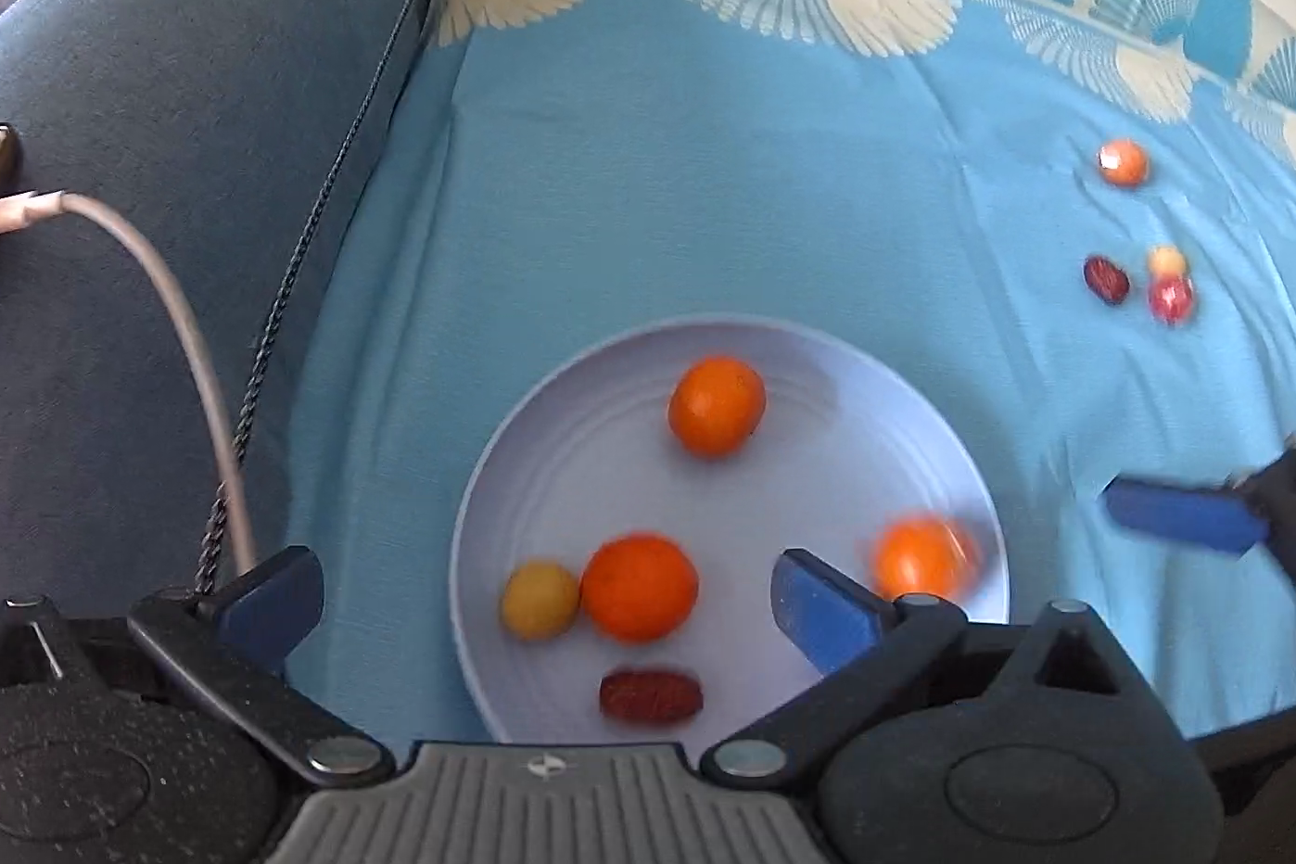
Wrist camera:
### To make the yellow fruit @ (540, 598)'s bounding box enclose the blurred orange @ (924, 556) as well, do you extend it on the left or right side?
right

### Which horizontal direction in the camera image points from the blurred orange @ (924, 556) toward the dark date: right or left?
left

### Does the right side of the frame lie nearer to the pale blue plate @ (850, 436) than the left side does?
yes

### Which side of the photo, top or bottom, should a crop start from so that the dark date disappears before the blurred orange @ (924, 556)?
bottom

